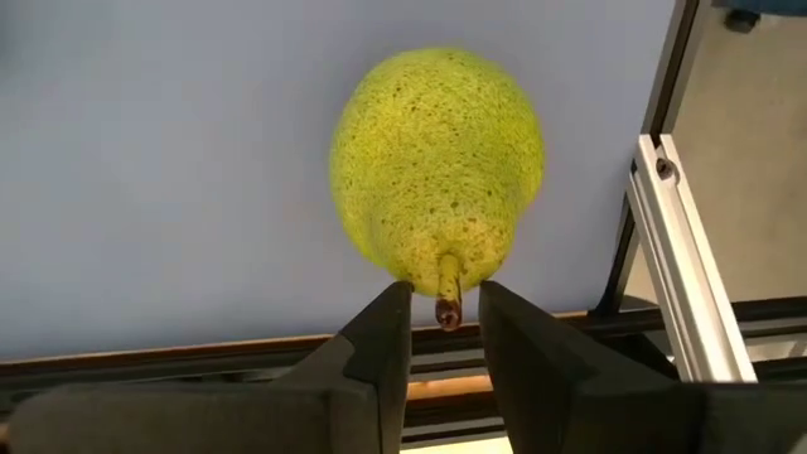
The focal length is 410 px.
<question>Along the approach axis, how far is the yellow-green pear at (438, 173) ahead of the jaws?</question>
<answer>20 millimeters in the pointing direction.</answer>
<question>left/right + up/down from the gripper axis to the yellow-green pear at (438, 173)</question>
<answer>Move 1 millimeter left and 31 millimeters up.</answer>
